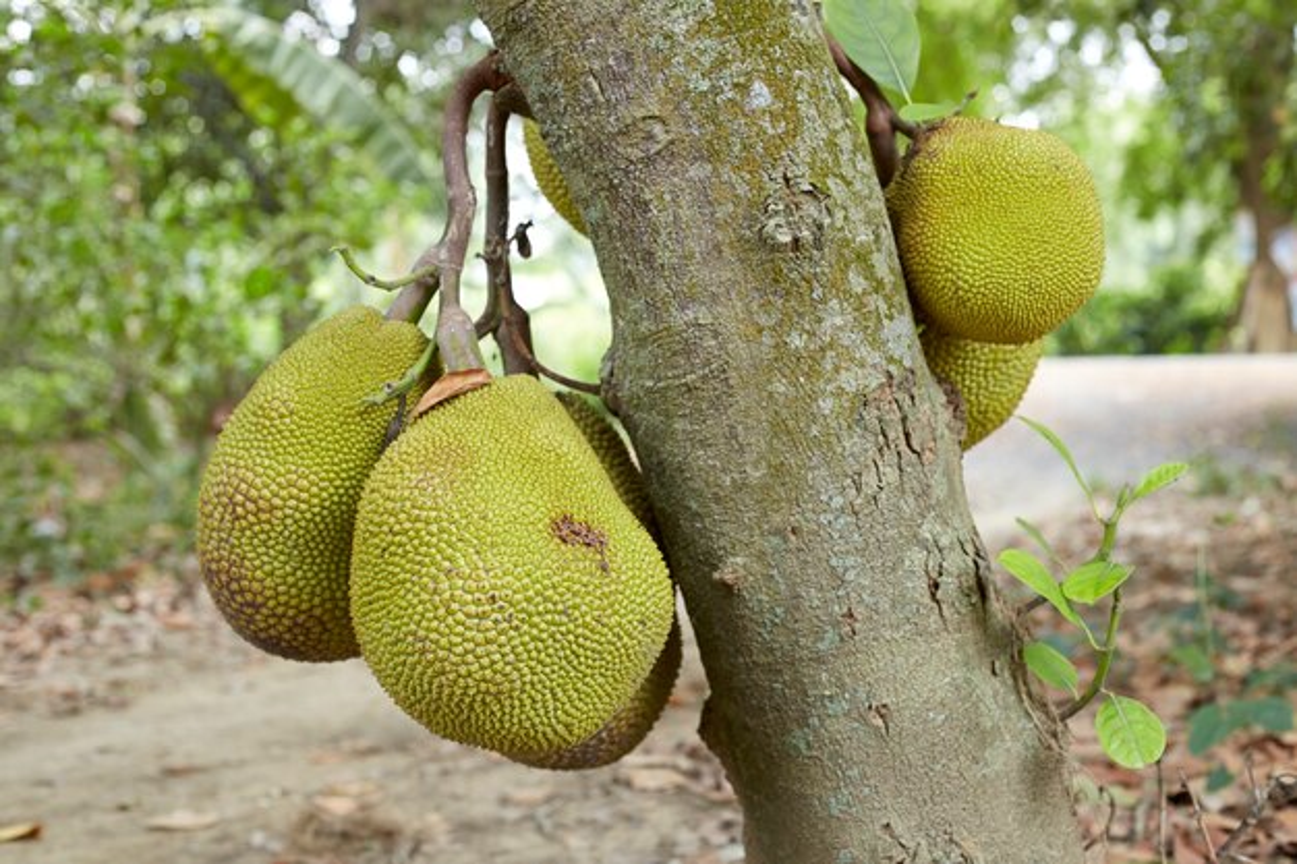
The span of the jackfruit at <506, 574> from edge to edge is 0.3 m.
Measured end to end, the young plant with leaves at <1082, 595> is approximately 0.4 m.
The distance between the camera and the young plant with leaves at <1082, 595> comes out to 2.3 m.
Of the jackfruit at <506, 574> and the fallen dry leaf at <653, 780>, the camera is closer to the jackfruit.
